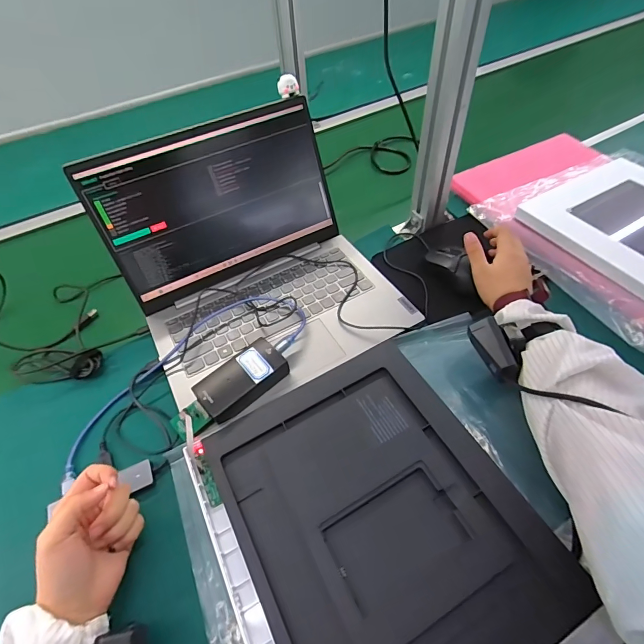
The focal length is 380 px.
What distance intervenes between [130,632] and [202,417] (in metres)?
0.19

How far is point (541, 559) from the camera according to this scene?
0.33m

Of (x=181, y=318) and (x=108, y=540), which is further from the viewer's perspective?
(x=181, y=318)

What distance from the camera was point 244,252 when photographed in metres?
0.59

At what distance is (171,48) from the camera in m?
1.68

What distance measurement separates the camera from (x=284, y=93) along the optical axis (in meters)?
0.53

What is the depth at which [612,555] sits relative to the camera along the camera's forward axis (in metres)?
0.24

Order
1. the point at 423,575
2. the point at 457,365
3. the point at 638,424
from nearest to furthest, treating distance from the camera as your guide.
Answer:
1. the point at 638,424
2. the point at 423,575
3. the point at 457,365

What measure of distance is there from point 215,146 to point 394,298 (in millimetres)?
317

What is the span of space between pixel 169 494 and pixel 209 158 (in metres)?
0.42

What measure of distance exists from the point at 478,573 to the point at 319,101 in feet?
3.56

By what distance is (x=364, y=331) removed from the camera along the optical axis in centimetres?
50.6

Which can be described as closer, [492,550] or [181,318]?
[492,550]

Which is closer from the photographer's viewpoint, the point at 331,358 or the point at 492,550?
the point at 492,550

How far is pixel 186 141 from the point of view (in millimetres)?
503

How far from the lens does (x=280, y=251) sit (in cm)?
61.1

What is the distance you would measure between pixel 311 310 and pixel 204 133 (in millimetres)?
273

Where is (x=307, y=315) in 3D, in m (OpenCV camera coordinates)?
(-0.020, -0.009, 0.529)

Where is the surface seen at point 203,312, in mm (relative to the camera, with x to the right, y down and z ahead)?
(-167, -13, 540)

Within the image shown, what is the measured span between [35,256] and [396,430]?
782 mm

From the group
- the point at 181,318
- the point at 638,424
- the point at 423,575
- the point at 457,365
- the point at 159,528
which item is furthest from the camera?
the point at 181,318

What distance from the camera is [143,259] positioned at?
1.718 ft

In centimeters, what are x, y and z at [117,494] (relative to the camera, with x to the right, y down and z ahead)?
(-18.5, 15.6, 34.8)
